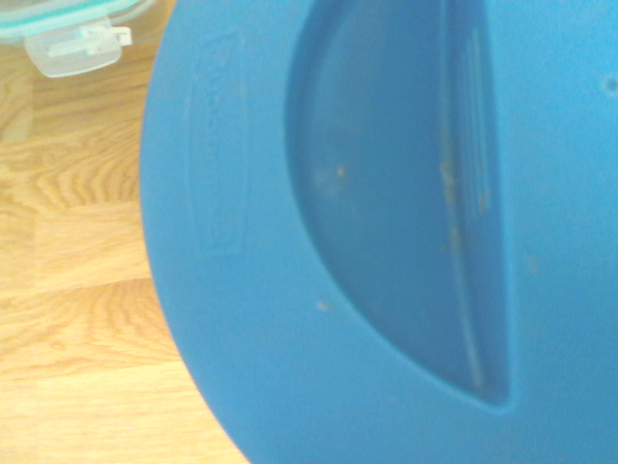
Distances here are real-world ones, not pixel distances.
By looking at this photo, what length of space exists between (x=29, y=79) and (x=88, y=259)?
0.13 metres

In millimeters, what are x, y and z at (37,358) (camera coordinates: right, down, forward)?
(-161, 77, 348)

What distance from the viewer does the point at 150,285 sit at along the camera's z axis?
0.35 metres

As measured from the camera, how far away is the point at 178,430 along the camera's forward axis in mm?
332

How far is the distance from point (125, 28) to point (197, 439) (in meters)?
0.24

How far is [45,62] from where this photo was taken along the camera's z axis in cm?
32.6

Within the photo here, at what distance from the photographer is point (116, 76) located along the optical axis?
0.38 meters

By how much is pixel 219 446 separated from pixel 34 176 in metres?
0.20

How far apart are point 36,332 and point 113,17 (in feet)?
0.62

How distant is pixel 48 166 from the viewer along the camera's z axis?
37.2 cm

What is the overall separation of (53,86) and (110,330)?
0.16 meters

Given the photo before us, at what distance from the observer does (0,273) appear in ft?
1.18

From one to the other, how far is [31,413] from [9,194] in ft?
0.44

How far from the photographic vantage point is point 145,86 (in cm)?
37.6

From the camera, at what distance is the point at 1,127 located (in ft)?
1.25

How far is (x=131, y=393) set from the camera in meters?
0.34

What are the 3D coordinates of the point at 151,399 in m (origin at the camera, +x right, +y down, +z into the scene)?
(-0.091, 0.099, 0.336)

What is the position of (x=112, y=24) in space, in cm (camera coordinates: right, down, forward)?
(-11.2, -11.4, 33.4)
